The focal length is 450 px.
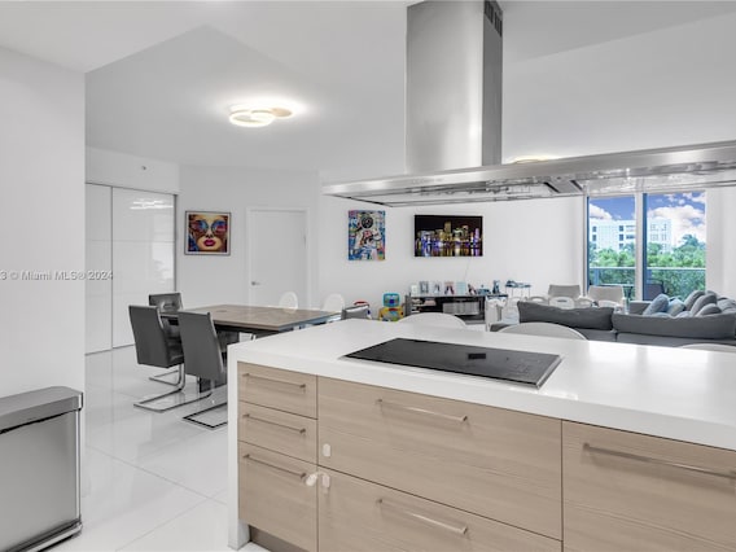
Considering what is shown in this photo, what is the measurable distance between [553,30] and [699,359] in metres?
1.57

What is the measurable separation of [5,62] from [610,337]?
13.8 ft

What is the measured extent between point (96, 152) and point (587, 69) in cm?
534

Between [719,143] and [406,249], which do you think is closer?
[719,143]

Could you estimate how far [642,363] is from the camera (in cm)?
154

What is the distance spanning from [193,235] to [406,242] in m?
3.61

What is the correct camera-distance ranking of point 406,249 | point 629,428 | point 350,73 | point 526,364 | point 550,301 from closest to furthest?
1. point 629,428
2. point 526,364
3. point 350,73
4. point 550,301
5. point 406,249

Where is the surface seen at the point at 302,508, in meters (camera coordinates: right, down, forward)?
(-0.24, 0.84, 1.63)

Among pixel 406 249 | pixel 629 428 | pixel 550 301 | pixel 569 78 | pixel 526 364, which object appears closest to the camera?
pixel 629 428

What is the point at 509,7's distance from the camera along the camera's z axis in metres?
1.95

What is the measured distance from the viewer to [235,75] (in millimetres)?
3380

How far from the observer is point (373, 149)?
18.7ft

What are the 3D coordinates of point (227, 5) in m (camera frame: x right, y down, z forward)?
(-0.58, -1.11, 1.84)

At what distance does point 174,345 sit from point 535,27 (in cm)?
330

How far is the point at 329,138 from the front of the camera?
16.9 ft

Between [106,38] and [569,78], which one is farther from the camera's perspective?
[569,78]

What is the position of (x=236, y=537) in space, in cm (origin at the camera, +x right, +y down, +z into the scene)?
(-53, 104, 180)

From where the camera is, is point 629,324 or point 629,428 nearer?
point 629,428

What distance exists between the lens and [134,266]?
5.92 m

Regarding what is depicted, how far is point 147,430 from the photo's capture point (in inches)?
122

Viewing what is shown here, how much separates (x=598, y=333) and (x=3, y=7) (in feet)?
13.5

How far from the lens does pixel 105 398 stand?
12.5 feet

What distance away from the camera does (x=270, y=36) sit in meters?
2.15
